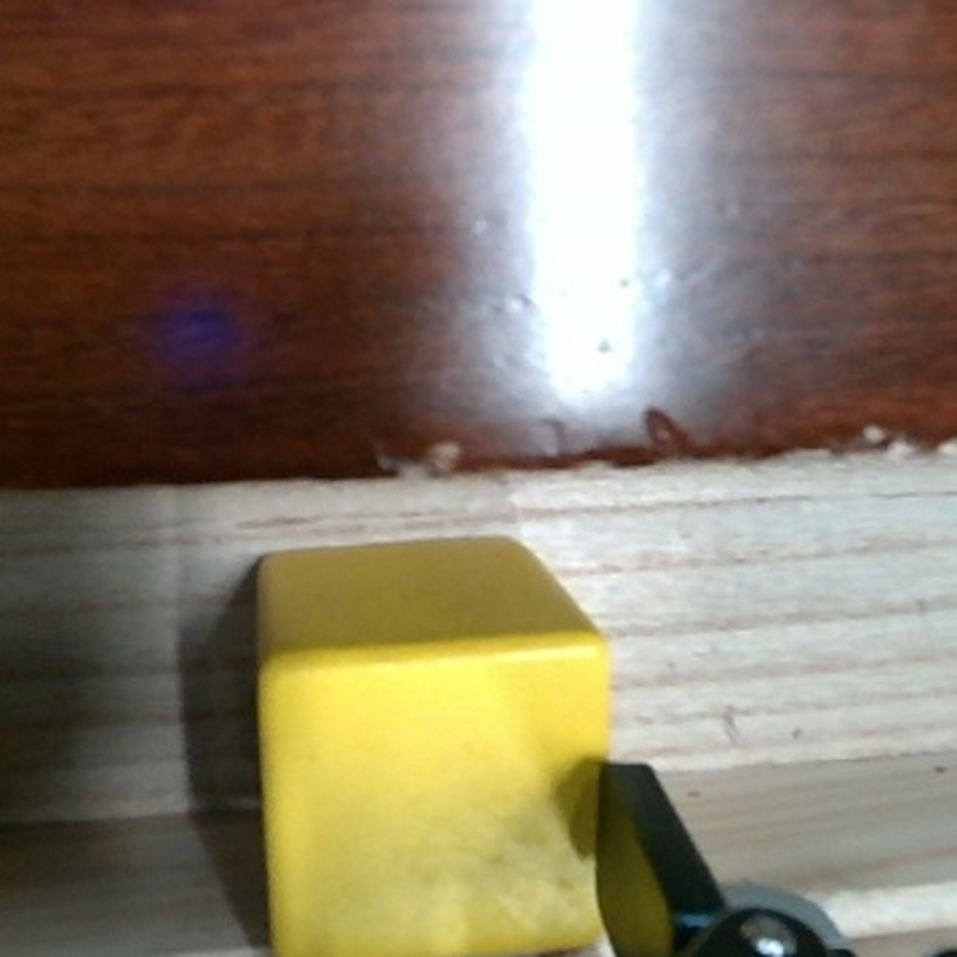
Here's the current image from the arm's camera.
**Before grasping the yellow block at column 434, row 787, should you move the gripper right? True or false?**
true

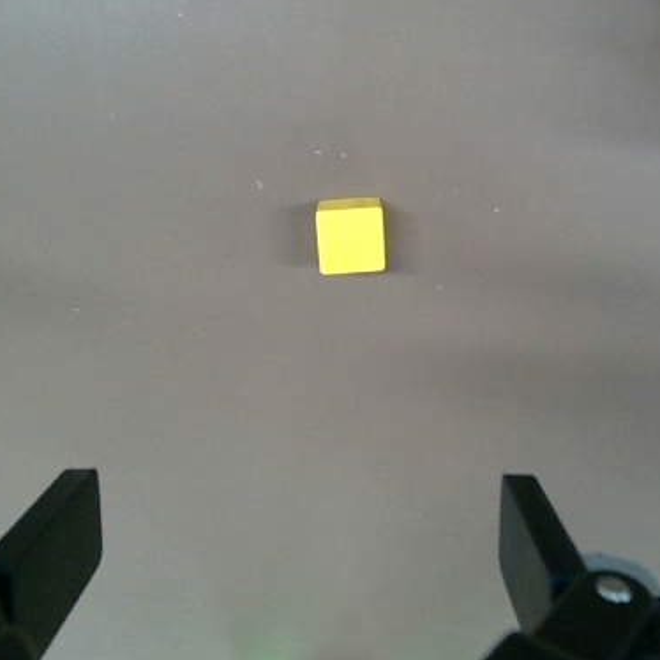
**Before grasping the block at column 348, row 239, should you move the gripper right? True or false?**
true

